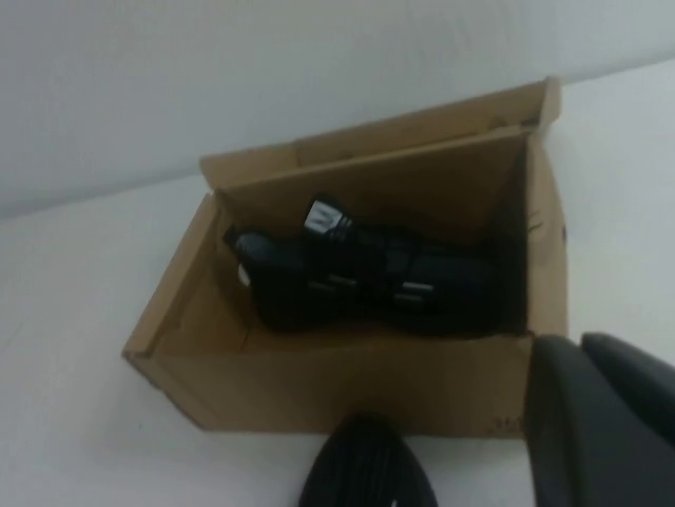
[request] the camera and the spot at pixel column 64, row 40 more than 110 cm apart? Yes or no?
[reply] no
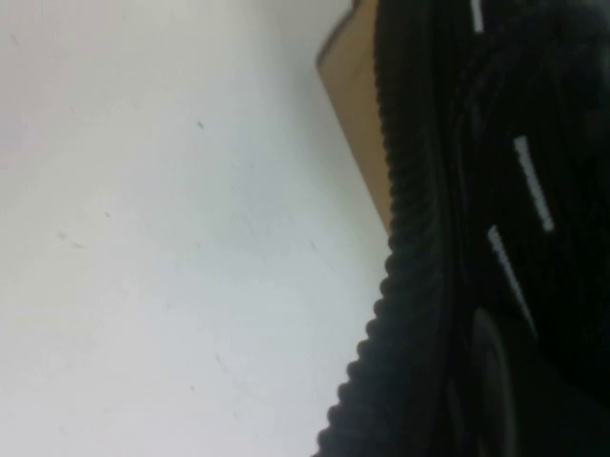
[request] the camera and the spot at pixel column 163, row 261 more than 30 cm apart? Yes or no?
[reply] yes
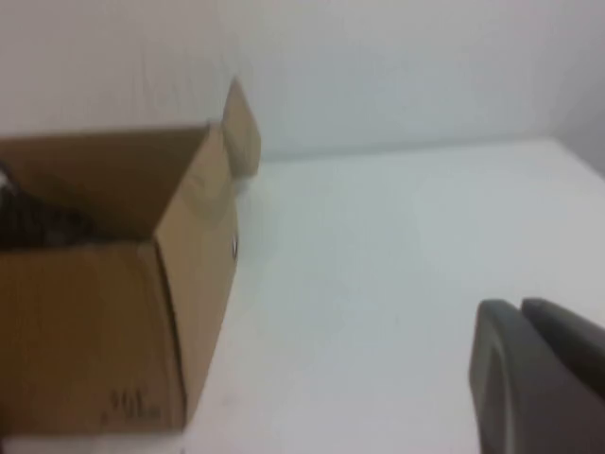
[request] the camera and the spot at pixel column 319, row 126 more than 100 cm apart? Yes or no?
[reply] no
